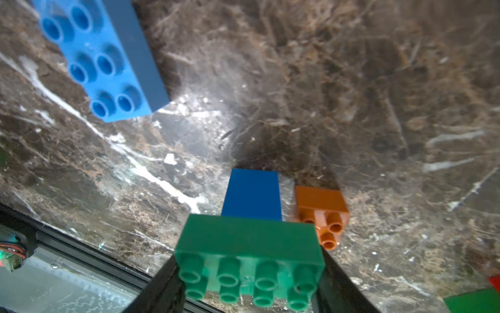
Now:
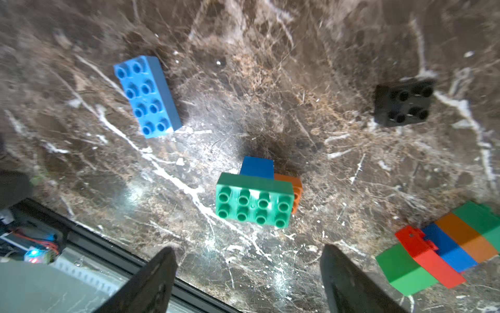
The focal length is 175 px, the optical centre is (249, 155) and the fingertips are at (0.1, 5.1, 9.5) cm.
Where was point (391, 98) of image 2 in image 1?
out of view
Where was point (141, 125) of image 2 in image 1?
[90, 99]
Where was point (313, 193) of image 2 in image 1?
[378, 219]
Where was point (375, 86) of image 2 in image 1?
out of view
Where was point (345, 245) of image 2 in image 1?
[403, 282]
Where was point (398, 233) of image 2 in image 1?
[493, 278]
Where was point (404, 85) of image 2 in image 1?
out of view
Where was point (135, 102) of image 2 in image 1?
[71, 50]
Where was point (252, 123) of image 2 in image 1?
[297, 102]
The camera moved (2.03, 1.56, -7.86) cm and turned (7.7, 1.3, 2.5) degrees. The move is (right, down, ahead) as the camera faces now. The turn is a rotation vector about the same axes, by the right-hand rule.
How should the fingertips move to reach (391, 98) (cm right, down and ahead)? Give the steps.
Same point in image 1: out of view, so can't triangulate
Depth by eye ≈ 14.1 cm
Right of the camera ≈ 11.4 cm
Down from the camera ≈ -4.3 cm
From the fingertips = (right, down, depth) - fingertips = (11.4, -4.3, 14.1) - (0.1, 5.1, 9.5) = (11.3, -9.4, 4.6) cm
Would closing now pinch that exact spot? no
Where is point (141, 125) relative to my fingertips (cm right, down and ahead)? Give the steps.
Same point in image 1: (90, 99)
Lens distortion: small
Without the rotation = (90, 99) rotated by (-7.7, -1.3, -2.5) degrees = (86, 130)
Parallax in x = 86 - 141 = -55 px
Pixels from centre = 86 - 249 = -163 px
Depth = (focal length · move right - pixels from centre · move ahead) / parallax = (175 · 2.03 - (-163) · (-7.86)) / (-55) = (355.25 - 1281.18) / (-55) = -925.93 / (-55) = 16.8 cm
Right of the camera ≈ -10.4 cm
Down from the camera ≈ -2.7 cm
From the fingertips = (right, down, depth) - fingertips = (-10.4, -2.7, 16.8) - (0.1, 5.1, 9.5) = (-10.5, -7.8, 7.3) cm
Would closing now pinch that exact spot? no
